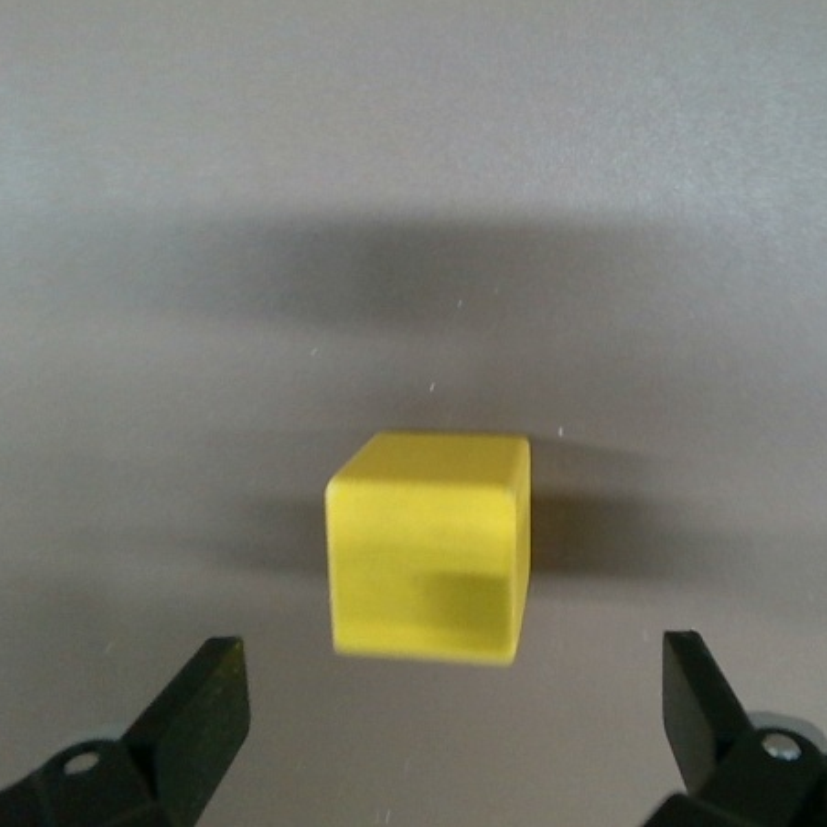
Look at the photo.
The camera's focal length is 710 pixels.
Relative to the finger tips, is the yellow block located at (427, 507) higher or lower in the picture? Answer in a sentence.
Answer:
In the picture, the yellow block located at (427, 507) appears higher than the finger tips.
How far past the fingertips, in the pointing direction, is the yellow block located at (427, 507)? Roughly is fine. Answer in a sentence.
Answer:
The forward distance from the fingertips along the gripper's pointing direction to the yellow block located at (427, 507) is 0.02 m.
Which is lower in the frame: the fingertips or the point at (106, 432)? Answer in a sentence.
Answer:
In the frame, the fingertips appear lower than the point at (106, 432).
